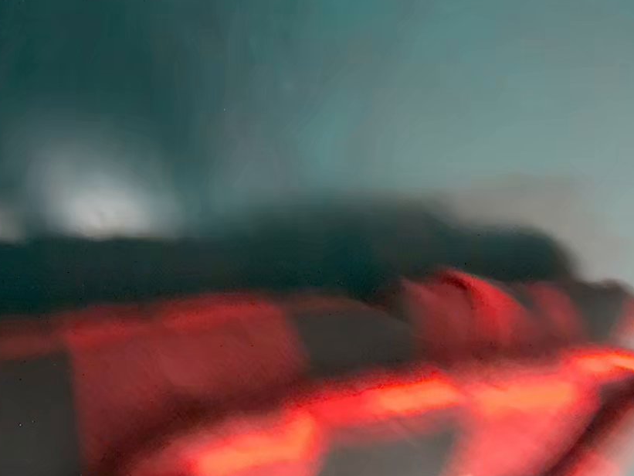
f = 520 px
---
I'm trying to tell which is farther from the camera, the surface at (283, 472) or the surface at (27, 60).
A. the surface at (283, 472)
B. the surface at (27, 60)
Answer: A. the surface at (283, 472)
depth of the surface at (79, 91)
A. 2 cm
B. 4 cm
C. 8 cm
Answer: C. 8 cm
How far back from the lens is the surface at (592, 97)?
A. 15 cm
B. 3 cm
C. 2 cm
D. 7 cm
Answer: A. 15 cm
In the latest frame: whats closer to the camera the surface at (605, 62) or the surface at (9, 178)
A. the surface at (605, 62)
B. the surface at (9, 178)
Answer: B. the surface at (9, 178)
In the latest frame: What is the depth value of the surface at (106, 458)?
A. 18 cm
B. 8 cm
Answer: B. 8 cm
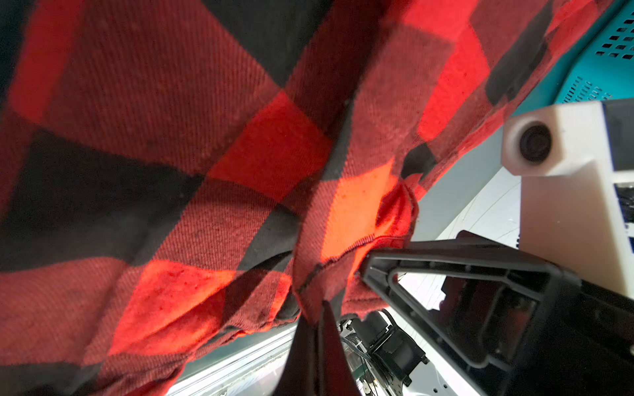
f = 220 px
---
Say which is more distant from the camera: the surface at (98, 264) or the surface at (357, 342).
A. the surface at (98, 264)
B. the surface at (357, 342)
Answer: B. the surface at (357, 342)
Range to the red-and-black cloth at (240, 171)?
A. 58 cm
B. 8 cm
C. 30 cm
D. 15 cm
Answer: B. 8 cm
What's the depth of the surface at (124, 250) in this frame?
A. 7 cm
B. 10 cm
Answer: A. 7 cm
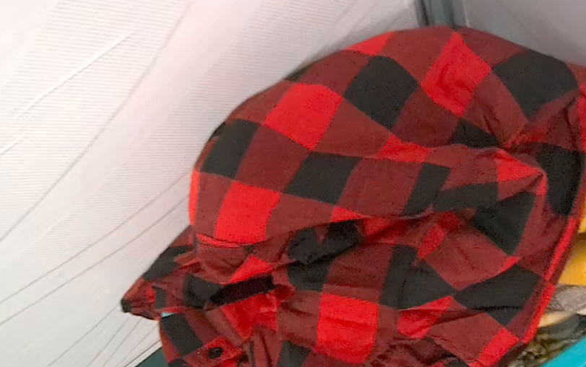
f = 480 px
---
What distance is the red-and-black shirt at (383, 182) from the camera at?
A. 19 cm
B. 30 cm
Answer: B. 30 cm
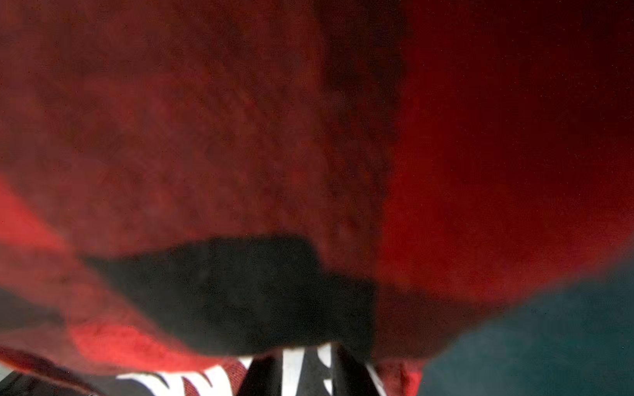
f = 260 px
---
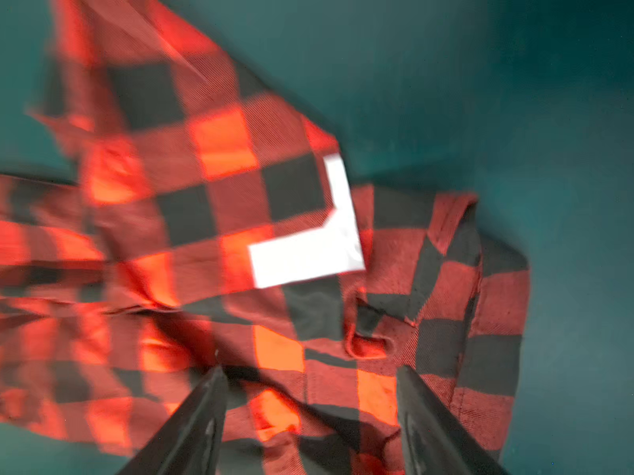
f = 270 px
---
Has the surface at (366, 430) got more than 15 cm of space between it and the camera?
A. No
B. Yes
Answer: B. Yes
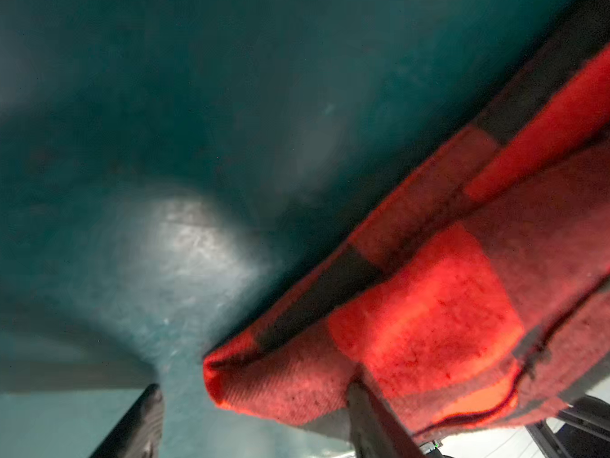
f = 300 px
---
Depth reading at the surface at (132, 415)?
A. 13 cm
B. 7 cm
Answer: B. 7 cm
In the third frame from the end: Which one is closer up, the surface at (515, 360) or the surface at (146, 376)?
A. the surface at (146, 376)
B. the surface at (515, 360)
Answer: B. the surface at (515, 360)
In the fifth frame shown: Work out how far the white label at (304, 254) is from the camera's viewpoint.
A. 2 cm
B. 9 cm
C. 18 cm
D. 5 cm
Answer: C. 18 cm
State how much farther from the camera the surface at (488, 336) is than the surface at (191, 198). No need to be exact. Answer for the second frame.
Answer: 4 cm
